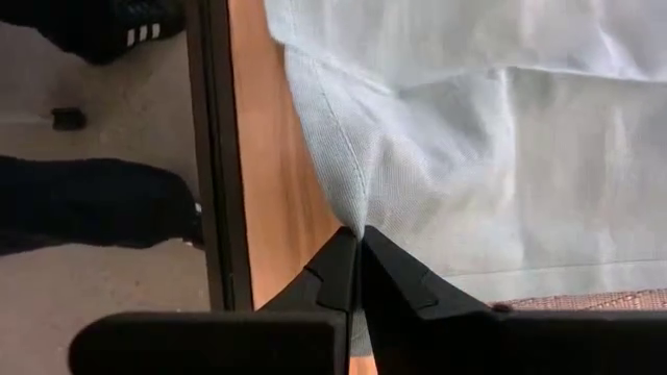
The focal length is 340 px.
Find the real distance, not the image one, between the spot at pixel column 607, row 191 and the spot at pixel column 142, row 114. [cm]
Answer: 92.7 centimeters
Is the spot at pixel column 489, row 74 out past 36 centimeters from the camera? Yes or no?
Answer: no
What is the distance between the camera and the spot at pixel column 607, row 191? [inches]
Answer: 6.6 inches
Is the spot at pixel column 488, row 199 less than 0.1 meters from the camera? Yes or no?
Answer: no
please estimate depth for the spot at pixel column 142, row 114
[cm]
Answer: 83.5 centimeters
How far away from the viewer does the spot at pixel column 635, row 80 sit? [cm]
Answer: 16.8 centimeters
